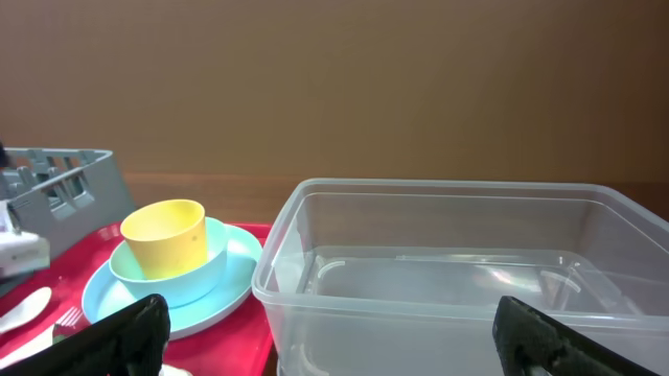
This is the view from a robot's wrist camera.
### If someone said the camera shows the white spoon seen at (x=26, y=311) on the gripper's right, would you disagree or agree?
disagree

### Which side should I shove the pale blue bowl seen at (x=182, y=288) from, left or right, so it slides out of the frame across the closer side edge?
right

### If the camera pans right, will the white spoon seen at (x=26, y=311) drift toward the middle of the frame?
no

